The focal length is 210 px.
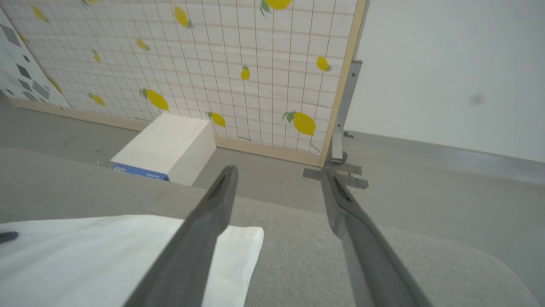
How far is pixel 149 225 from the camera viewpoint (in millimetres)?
285

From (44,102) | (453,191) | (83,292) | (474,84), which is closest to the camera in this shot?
(83,292)

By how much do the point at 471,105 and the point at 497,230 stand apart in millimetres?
420

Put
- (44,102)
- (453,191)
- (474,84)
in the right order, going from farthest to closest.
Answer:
(44,102) > (453,191) > (474,84)

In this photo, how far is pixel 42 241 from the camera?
0.867 feet

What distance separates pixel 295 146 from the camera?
80.8 centimetres

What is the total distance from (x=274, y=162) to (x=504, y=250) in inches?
31.10

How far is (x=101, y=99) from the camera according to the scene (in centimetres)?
91.5

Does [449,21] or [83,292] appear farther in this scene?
[449,21]

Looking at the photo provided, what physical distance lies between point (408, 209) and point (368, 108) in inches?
15.25

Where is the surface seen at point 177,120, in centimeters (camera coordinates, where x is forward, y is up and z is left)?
(83.8, 12.8, 37.9)

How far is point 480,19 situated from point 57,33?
4.523ft

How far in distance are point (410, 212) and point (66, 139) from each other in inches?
59.23

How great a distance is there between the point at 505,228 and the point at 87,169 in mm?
1158

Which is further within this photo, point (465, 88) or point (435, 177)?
point (435, 177)

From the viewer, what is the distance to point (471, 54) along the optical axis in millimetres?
606

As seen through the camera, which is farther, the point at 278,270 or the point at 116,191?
the point at 116,191

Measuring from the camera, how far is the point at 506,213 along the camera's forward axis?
0.693 metres

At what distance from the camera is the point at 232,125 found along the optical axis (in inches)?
32.23

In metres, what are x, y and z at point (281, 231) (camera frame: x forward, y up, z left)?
(0.298, -0.111, -0.013)

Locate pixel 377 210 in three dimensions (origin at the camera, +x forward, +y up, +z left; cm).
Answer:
(70.5, -19.5, -35.2)

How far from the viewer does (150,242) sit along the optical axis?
269 mm

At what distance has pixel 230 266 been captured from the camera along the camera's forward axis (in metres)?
0.248
